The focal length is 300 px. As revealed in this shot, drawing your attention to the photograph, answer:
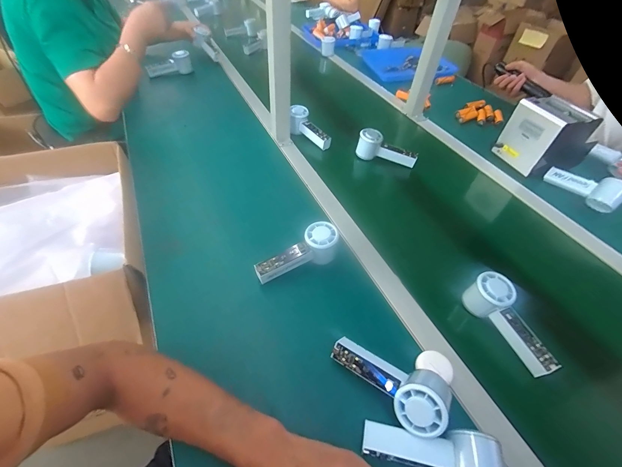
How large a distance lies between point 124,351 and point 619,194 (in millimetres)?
921

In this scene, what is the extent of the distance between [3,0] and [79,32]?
19.1cm

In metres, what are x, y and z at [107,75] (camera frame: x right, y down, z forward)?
(-0.480, -0.372, 0.707)

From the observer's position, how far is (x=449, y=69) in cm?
111.7

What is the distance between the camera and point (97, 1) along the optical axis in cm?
89.0

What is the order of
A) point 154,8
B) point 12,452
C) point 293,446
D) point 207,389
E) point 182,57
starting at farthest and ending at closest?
point 182,57
point 154,8
point 207,389
point 293,446
point 12,452

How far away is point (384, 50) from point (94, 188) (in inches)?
47.06

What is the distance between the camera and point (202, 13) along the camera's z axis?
1.62 metres

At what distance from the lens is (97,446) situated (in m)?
0.89

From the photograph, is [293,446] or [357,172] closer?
[293,446]

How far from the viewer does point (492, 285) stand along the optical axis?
45.8cm

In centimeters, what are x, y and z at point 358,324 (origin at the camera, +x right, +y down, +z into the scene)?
(8.7, 16.5, 54.2)

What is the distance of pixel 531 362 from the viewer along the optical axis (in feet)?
1.38

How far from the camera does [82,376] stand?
30.5cm

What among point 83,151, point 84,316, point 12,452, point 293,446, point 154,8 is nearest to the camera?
point 12,452

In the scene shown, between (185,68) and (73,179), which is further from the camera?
(185,68)

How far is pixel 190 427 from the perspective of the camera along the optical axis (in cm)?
31.9

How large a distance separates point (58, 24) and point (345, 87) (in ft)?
3.00

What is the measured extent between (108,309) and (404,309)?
1.585 ft

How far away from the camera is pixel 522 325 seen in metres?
0.44

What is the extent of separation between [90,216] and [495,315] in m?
0.81

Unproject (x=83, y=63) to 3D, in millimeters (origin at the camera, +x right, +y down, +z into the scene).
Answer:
(-554, -414, 729)
